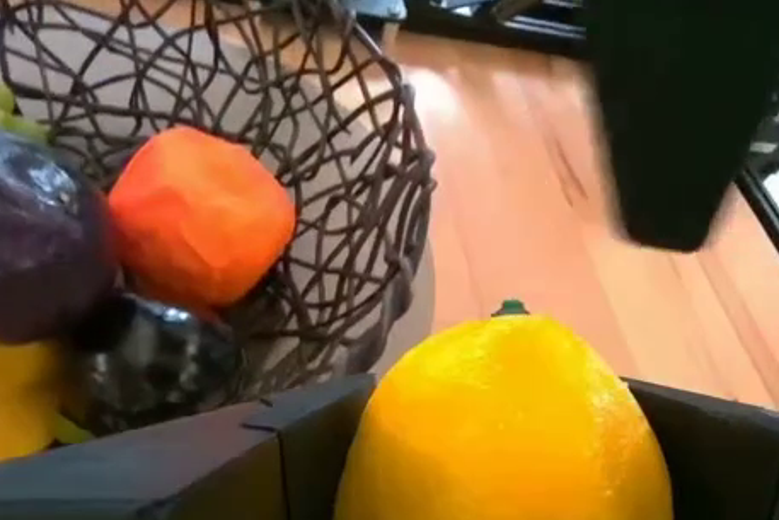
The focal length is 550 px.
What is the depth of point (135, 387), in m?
0.187
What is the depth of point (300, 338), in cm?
26.2
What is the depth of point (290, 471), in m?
0.064
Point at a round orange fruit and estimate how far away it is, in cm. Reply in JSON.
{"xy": [200, 217], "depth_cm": 22.0}
